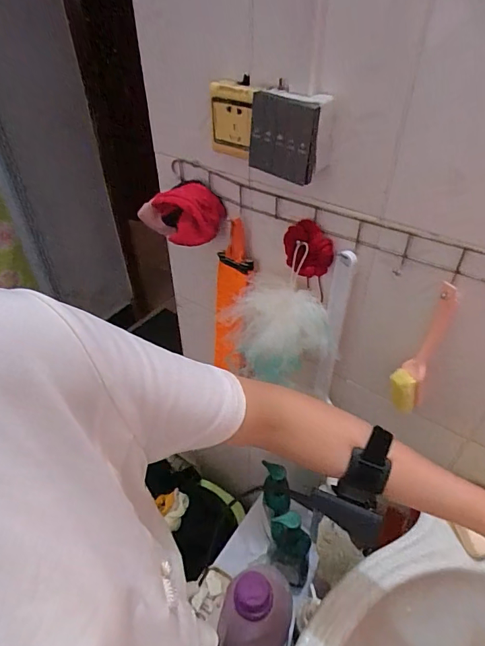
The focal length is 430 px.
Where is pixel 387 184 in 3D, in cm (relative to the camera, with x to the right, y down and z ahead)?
(17.1, -16.3, 50.1)

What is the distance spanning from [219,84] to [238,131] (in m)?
0.059

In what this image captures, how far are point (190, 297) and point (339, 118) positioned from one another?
0.469 m

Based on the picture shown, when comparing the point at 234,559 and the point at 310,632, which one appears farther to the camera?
the point at 234,559

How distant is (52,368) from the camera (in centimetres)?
22.9

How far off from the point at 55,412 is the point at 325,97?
0.419m

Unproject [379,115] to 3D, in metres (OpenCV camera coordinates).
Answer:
(0.148, -0.225, 0.460)

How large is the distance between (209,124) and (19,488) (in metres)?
0.514

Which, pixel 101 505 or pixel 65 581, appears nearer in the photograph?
pixel 65 581

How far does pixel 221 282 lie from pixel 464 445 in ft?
1.462

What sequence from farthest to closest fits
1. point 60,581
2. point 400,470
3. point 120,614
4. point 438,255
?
point 438,255, point 400,470, point 120,614, point 60,581

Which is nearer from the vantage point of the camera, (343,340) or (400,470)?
(400,470)

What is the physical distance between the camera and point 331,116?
1.530ft

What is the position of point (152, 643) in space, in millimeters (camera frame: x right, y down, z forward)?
(-59, 211, 280)

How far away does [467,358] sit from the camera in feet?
1.753

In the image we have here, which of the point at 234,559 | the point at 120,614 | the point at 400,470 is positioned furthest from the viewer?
the point at 234,559

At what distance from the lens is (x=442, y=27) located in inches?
15.15

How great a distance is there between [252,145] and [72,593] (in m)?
0.485

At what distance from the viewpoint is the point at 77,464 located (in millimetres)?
241

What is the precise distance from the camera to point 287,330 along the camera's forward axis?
0.611m

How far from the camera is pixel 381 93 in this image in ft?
1.451

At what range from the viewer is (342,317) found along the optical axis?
625 millimetres

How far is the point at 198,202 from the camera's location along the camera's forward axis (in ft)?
2.095
